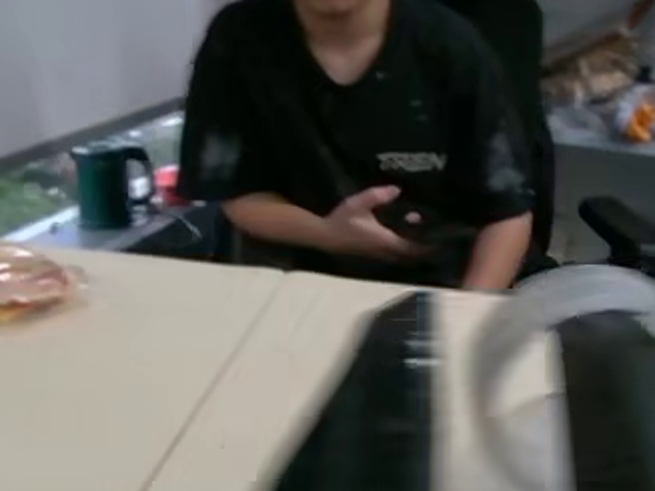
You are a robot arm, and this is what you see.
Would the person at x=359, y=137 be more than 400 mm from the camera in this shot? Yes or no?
Yes
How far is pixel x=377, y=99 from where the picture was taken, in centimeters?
~95.8 cm
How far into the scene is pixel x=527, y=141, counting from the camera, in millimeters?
~1013 mm
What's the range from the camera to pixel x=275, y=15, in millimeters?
~971 mm
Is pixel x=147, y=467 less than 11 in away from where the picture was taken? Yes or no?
No
